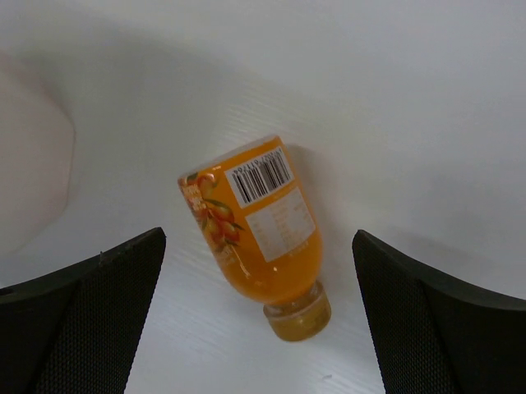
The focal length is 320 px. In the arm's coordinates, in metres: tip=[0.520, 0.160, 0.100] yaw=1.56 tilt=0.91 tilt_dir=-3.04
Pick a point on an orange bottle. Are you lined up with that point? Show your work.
Orange bottle: pixel (249, 205)
Spot straight below the gripper: (260, 234)
Gap right in the image ≈ -0.004 m
Gap up in the image ≈ 0.014 m
Image right, in the arm's axes = (cos(yaw), sin(yaw)) = (cos(1.56), sin(1.56)) = (0.011, 1.000)
Image up, in the arm's axes = (-sin(yaw), cos(yaw)) = (-1.000, 0.011)
Move = gap right × image right + gap up × image up = -0.004 × (0.011, 1.000) + 0.014 × (-1.000, 0.011) = (-0.014, -0.004) m
Target = tip + move = (0.520, 0.160) + (-0.014, -0.004) = (0.506, 0.156) m
Length of the move = √((-0.014)² + (-0.004)²) = 0.015 m
Lined up (within 0.02 m)? 0.015 < 0.02, so yes
